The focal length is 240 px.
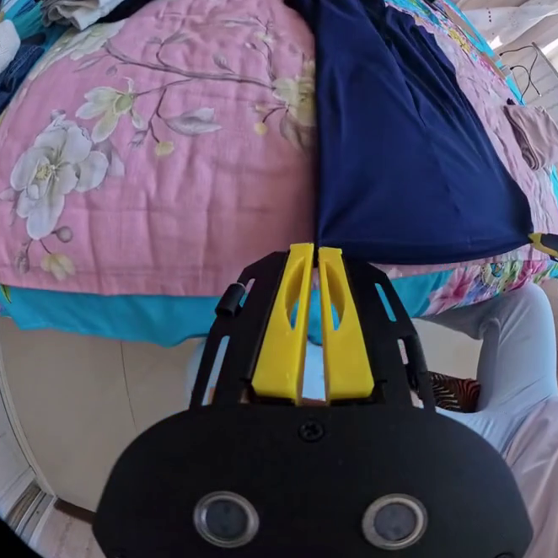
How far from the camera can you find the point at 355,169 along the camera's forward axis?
0.238 meters

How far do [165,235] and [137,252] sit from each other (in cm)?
3.0

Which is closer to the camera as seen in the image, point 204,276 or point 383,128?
point 204,276

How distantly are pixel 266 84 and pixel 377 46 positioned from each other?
223 millimetres

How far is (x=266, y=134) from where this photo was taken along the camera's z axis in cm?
21.9

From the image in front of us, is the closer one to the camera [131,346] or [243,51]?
[243,51]

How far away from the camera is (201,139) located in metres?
0.202

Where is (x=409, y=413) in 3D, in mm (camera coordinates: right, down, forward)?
(31, 35, 49)

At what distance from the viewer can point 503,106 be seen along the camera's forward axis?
41.3cm

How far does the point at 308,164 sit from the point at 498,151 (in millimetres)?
538

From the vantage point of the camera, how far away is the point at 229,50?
8.09 inches

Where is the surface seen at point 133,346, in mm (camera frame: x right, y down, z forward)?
(-460, 222, 675)

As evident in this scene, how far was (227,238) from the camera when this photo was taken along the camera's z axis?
0.210m

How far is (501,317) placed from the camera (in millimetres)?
393

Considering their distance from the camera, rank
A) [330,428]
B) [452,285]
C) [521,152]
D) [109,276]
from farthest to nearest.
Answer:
[521,152] → [452,285] → [109,276] → [330,428]

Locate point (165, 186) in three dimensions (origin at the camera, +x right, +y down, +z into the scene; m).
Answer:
(-0.105, -0.078, 0.193)

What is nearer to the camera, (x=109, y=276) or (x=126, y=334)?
(x=109, y=276)

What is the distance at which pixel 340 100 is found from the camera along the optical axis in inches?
8.98

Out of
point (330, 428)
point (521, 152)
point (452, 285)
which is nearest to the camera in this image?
point (330, 428)

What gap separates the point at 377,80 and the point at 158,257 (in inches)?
14.31

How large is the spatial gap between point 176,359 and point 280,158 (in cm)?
69.7

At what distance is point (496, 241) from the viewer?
28.3cm

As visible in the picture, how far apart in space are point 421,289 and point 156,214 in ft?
1.096
